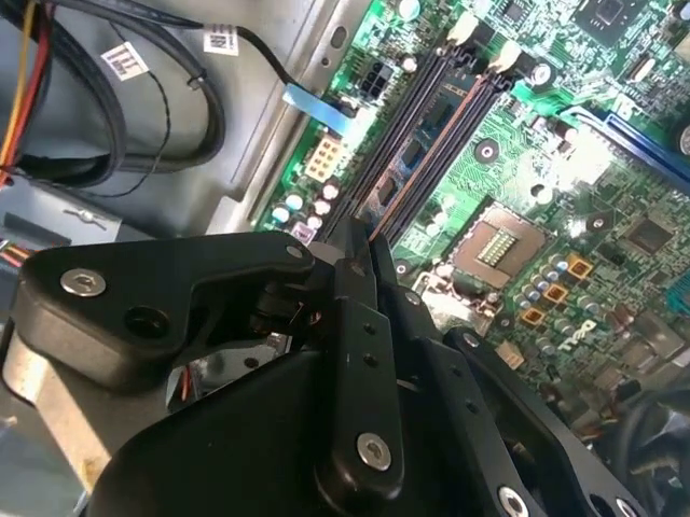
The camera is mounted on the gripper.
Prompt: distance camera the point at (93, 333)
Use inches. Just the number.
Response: 2.5

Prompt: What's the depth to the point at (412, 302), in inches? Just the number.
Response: 4.8

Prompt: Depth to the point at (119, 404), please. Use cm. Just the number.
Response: 6.5

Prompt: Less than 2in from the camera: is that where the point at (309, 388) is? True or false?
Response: False

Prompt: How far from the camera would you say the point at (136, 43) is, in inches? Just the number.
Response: 7.3

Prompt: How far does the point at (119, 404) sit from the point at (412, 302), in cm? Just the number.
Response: 7.9

